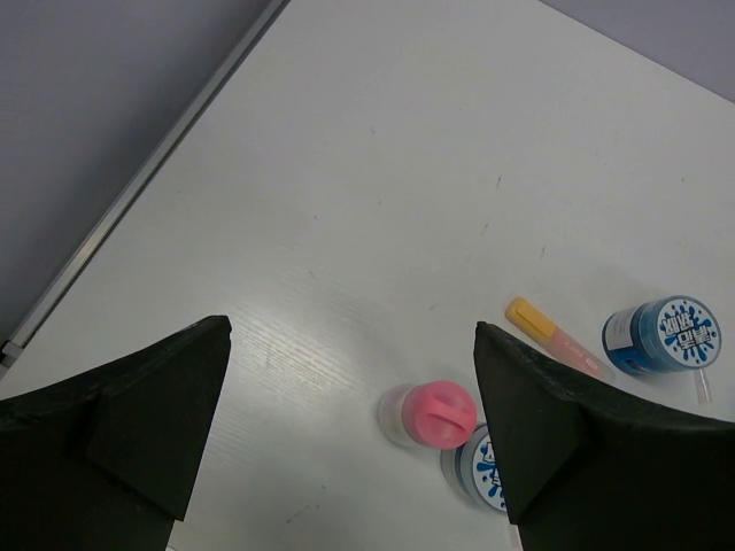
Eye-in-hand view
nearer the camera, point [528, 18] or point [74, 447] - Point [74, 447].
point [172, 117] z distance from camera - 47 cm.
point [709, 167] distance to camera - 52 cm.
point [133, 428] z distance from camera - 9 cm.
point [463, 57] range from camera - 51 cm.
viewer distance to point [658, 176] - 51 cm.
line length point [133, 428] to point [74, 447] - 2 cm.
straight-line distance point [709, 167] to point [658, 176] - 7 cm.
